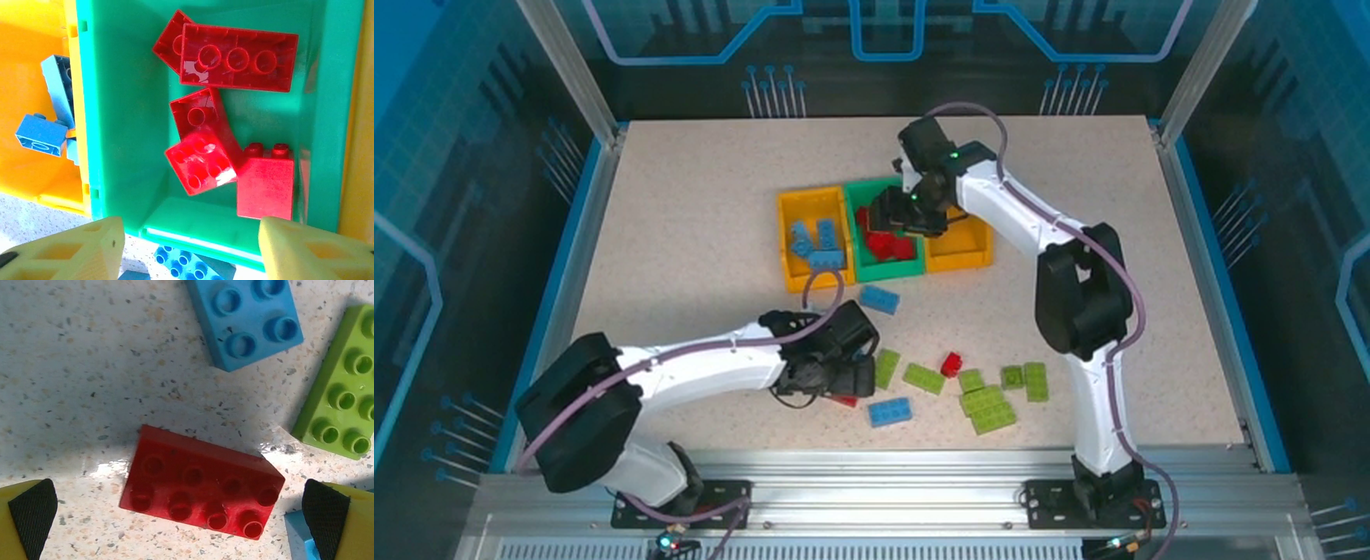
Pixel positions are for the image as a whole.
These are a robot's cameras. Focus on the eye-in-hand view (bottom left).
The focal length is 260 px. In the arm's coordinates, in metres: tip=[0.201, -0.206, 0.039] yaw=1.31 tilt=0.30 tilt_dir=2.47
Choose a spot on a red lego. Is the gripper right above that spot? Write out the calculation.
Red lego: pixel (199, 483)
Going straight down, the gripper lands at: (176, 479)
Error right in the picture ≈ 0.009 m
Error up in the picture ≈ -0.001 m
Picture right, in the arm's axes = (cos(yaw), sin(yaw)) = (cos(1.31), sin(1.31)) = (0.258, 0.966)
Picture up, in the arm's axes = (-sin(yaw), cos(yaw)) = (-0.966, 0.258)
Move = error right × picture right + error up × picture up = 0.009 × (0.258, 0.966) + (-0.001) × (-0.966, 0.258) = (0.003, 0.008) m
Goal = tip + move = (0.201, -0.206) + (0.003, 0.008) = (0.204, -0.198) m
Distance to move = √(0.003² + 0.008²) = 0.009 m
Lined up (within 0.02 m)? 0.009 < 0.02, so yes
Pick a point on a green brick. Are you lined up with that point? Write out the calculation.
Green brick: pixel (353, 382)
Going straight down, the gripper lands at: (176, 479)
Error right in the picture ≈ 0.077 m
Error up in the picture ≈ 0.037 m
Picture right, in the arm's axes = (cos(yaw), sin(yaw)) = (cos(1.31), sin(1.31)) = (0.258, 0.966)
Picture up, in the arm's axes = (-sin(yaw), cos(yaw)) = (-0.966, 0.258)
Move = error right × picture right + error up × picture up = 0.077 × (0.258, 0.966) + 0.037 × (-0.966, 0.258) = (-0.016, 0.084) m
Goal = tip + move = (0.201, -0.206) + (-0.016, 0.084) = (0.185, -0.122) m
Distance to move = √((-0.016)² + 0.084²) = 0.086 m
Lined up (within 0.02 m)? 0.086 ≥ 0.02, so no
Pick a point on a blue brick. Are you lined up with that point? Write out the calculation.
Blue brick: pixel (243, 295)
Going straight down, the gripper lands at: (176, 479)
Error right in the picture ≈ 0.023 m
Error up in the picture ≈ 0.070 m
Picture right, in the arm's axes = (cos(yaw), sin(yaw)) = (cos(1.31), sin(1.31)) = (0.258, 0.966)
Picture up, in the arm's axes = (-sin(yaw), cos(yaw)) = (-0.966, 0.258)
Move = error right × picture right + error up × picture up = 0.023 × (0.258, 0.966) + 0.070 × (-0.966, 0.258) = (-0.062, 0.040) m
Goal = tip + move = (0.201, -0.206) + (-0.062, 0.040) = (0.139, -0.166) m
Distance to move = √((-0.062)² + 0.040²) = 0.074 m
Lined up (within 0.02 m)? 0.074 ≥ 0.02, so no
